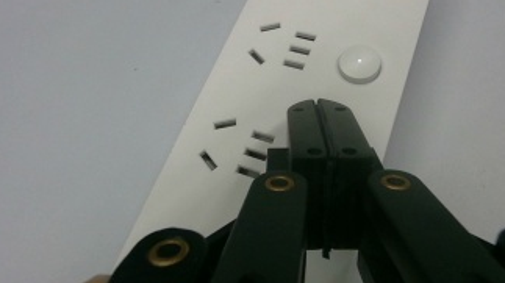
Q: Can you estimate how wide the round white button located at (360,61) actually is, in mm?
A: 14
